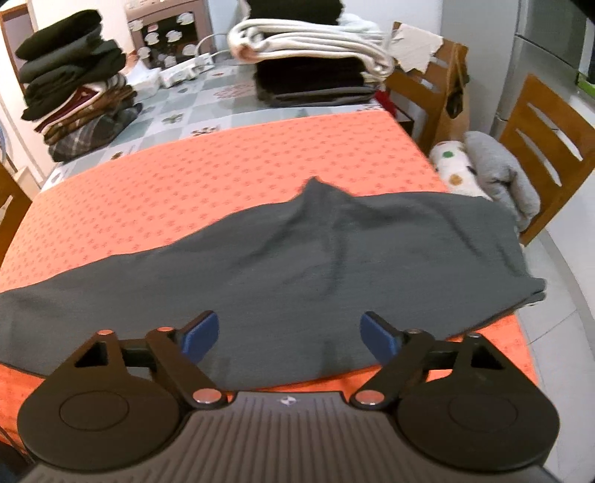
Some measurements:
Now determine: the surface at x=99, y=269 or the orange patterned mat @ x=208, y=178, which is farther from the camera?
the orange patterned mat @ x=208, y=178

camera to the surface at x=152, y=76 distance pls
around 651 mm

What is the distance between the camera and the dark grey garment @ x=289, y=268?
around 259 mm

